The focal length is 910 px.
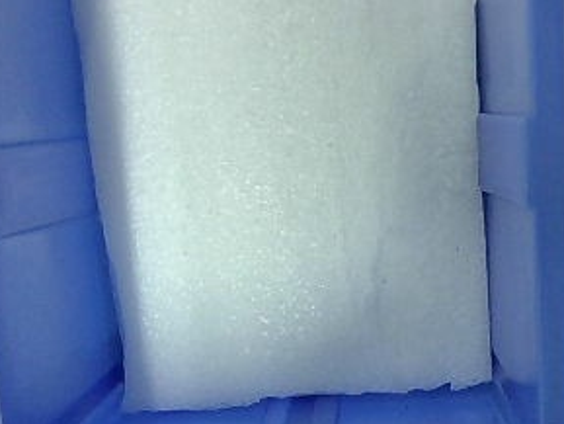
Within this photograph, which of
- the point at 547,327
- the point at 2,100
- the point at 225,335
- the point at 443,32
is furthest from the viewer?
the point at 225,335

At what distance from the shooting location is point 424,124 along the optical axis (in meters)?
0.392

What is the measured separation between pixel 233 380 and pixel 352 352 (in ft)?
0.183

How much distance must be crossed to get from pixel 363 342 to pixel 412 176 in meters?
0.078

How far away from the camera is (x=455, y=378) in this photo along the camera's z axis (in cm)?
40.3

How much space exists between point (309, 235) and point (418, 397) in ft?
0.289

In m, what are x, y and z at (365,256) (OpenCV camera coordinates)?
(0.037, 0.020, 0.402)

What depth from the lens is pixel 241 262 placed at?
408mm

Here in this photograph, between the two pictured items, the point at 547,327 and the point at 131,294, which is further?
the point at 131,294

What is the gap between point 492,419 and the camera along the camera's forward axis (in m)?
0.371

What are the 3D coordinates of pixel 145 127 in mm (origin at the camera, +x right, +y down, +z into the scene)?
(-58, -36, 405)

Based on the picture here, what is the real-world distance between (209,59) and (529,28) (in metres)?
0.155

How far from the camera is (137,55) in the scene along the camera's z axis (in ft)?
1.318

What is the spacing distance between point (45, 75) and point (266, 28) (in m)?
0.092

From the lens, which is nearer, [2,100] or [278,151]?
[2,100]

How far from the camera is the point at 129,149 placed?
406 mm

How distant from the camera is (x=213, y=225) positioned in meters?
0.407

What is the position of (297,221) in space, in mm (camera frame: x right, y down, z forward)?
(7, 4, 404)

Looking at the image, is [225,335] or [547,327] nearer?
[547,327]

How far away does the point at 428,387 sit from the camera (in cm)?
40.5

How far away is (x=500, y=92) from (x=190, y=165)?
139 mm

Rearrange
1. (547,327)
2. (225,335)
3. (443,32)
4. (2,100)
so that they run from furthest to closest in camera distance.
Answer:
(225,335), (443,32), (2,100), (547,327)

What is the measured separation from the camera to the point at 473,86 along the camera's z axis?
1.271ft
